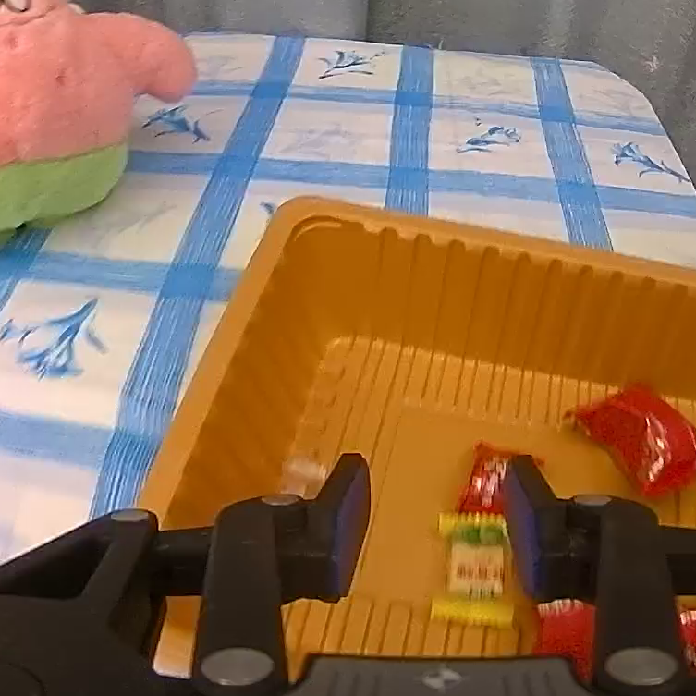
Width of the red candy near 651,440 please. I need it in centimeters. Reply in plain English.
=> The estimated width of the red candy near 651,440 is 3.5 centimetres.
